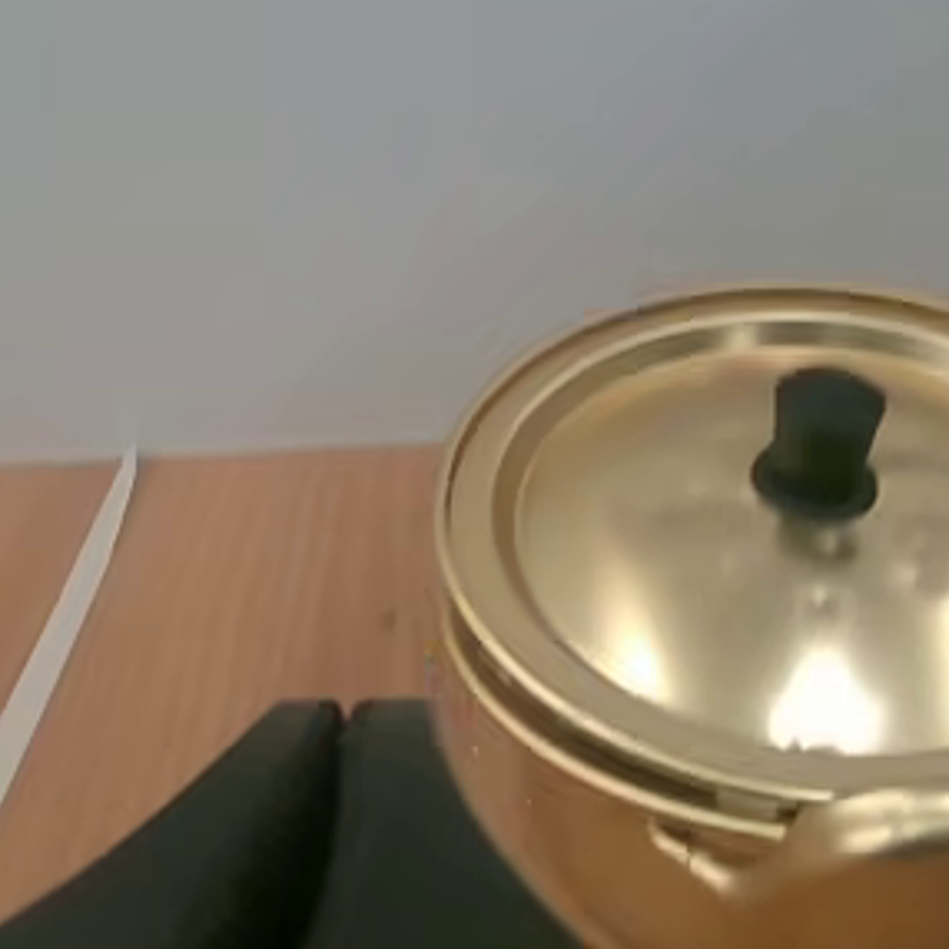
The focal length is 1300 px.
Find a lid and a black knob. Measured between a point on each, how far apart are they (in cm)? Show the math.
Lid: at (798, 539), depth ≈ 27.5 cm
Black knob: at (814, 472), depth ≈ 27.4 cm
Offset across the image ≈ 1.4 cm
Depth offset = 27.5 − 27.4 = 0.1 cm
Distance = √(offset across the image² + depth offset²) = √(1.4² + 0.1²) = 1.4 cm
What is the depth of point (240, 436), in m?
0.51
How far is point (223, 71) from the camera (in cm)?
43.5
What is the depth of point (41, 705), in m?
0.38
